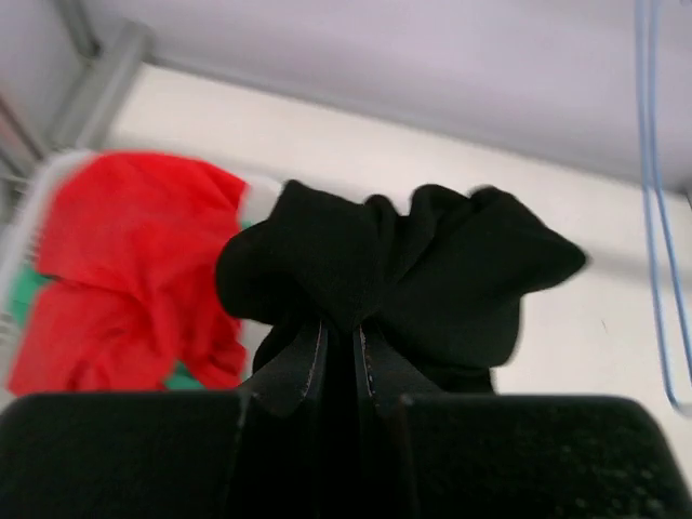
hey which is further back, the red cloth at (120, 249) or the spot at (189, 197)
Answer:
The spot at (189, 197), I'd say.
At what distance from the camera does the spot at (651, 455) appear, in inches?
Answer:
Roughly 1.2 inches from the viewpoint.
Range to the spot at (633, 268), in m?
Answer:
Close to 0.679 metres.
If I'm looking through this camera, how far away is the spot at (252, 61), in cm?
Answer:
It's roughly 66.2 centimetres from the lens.
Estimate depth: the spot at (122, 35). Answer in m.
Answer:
Around 0.625 metres.
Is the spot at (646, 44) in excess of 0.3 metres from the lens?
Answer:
yep
